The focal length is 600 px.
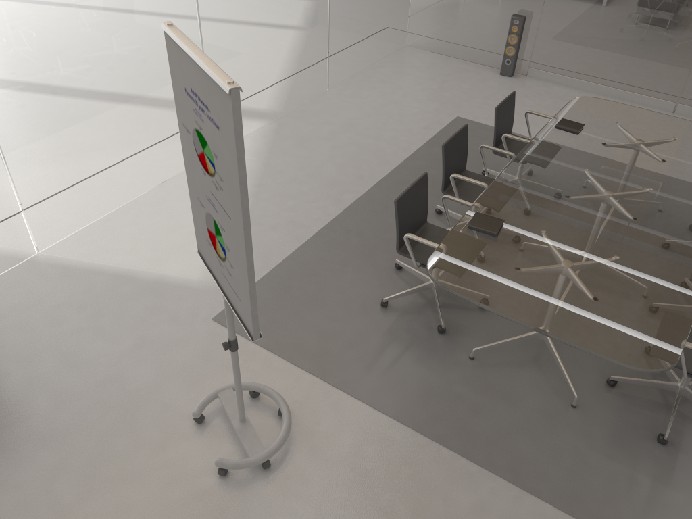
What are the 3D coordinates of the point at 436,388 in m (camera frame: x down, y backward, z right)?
(0.77, -3.55, 0.53)

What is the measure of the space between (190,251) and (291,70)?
2.61 m

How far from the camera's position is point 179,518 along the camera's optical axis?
2.89 metres

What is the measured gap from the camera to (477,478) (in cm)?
310

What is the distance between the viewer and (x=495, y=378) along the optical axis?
11.9ft

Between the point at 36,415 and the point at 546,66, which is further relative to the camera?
the point at 546,66

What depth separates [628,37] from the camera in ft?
21.6

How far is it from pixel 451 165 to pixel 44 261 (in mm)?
3058

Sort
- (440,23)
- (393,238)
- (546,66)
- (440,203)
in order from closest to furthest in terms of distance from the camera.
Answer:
1. (393,238)
2. (440,203)
3. (546,66)
4. (440,23)

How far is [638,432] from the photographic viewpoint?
3.35 m

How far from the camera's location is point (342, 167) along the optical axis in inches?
218

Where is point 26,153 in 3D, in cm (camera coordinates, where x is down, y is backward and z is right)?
(-72, -404, -216)

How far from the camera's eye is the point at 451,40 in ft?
25.4

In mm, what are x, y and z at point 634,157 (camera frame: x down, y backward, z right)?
(-739, -4352, 2098)

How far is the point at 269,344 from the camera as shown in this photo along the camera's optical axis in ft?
12.4

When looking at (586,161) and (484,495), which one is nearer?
(484,495)

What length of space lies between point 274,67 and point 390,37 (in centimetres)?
237

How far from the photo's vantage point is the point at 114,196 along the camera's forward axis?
15.8ft

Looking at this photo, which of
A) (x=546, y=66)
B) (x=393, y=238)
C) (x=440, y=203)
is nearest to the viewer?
(x=393, y=238)

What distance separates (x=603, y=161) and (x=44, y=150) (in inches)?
155

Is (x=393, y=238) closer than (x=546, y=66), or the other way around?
(x=393, y=238)

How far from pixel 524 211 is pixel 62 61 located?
3204 millimetres

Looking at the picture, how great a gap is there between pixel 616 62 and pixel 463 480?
5555mm
